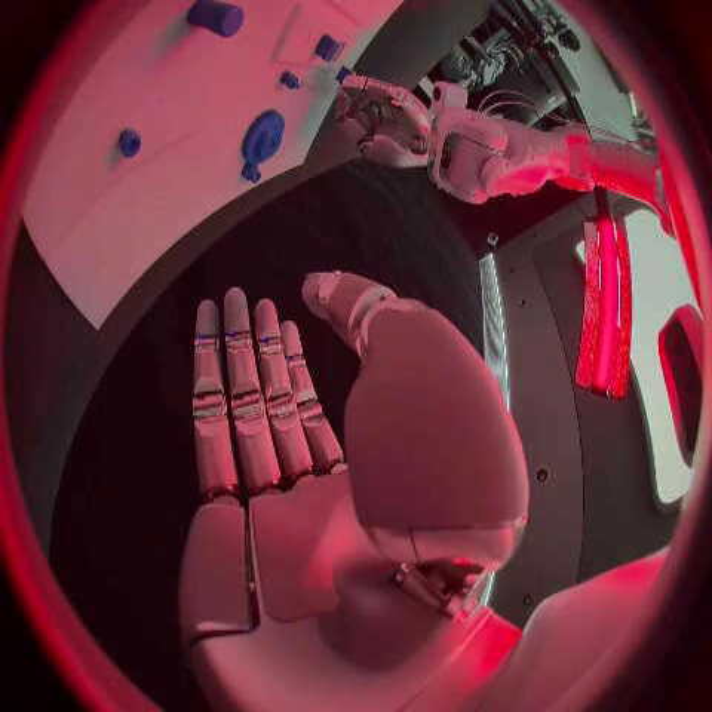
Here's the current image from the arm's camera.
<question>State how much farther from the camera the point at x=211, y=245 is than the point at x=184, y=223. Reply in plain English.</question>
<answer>88 mm behind.</answer>
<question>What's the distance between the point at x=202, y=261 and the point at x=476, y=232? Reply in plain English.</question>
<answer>Looks like 3149 mm.</answer>
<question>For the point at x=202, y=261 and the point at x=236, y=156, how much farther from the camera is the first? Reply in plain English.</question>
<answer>Just about 76 mm.</answer>
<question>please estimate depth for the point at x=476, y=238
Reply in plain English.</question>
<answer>I'd estimate 2343 mm.</answer>
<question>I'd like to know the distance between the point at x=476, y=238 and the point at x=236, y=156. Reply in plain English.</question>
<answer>About 3160 mm.</answer>
